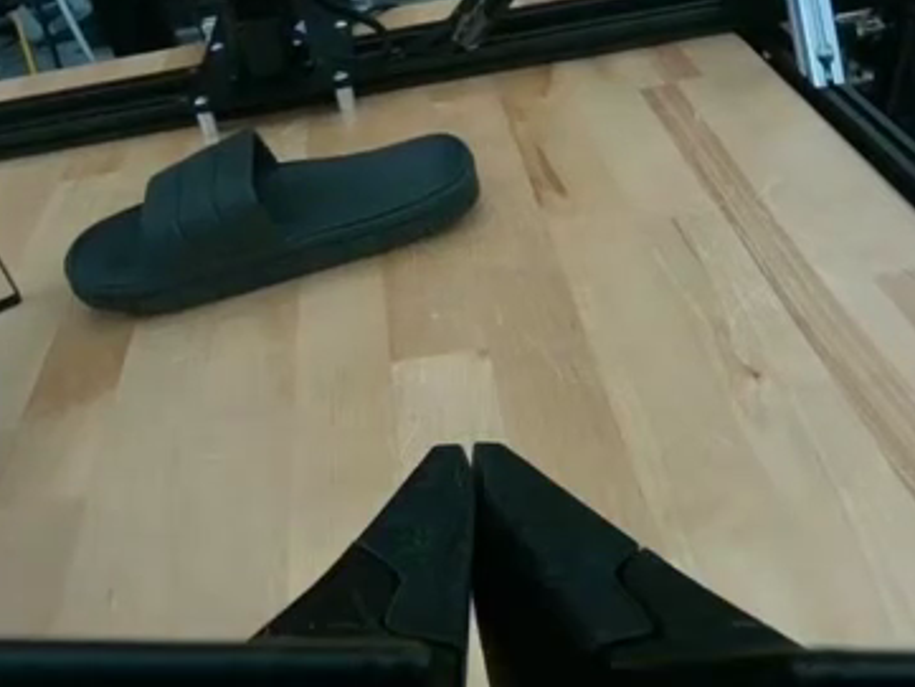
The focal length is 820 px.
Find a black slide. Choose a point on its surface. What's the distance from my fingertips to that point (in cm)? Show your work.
Where the fingertips would meet: at (471, 486), depth: about 11.0 cm
Black slide: at (249, 221), depth: about 43.2 cm
Forward = object depth - fingertip depth = 43.2 - 11.0 = 32.2 cm
Right of the fingertips: about -8.7 cm
Down from the fingertips: about -8.3 cm
Distance = sqrt(forward^2 + right^2 + down^2) = sqrt(32.2^2 + (-8.7)^2 + (-8.3)^2) = 34.4 cm
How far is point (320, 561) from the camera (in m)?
0.320
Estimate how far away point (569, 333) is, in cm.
39.7
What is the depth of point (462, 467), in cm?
9.5
